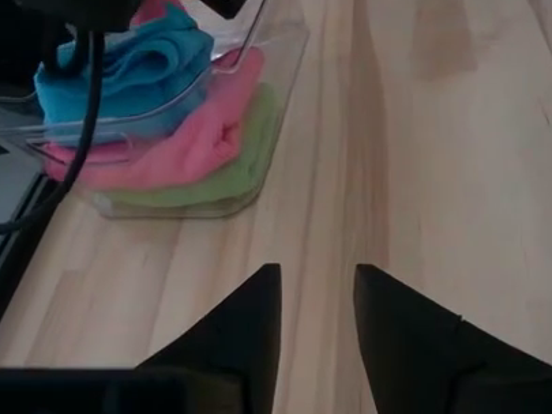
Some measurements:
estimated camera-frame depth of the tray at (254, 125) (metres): 0.318
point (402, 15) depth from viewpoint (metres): 0.377
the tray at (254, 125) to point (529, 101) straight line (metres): 0.184
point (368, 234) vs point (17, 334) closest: point (368, 234)
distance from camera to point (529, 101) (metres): 0.280
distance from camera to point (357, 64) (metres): 0.358
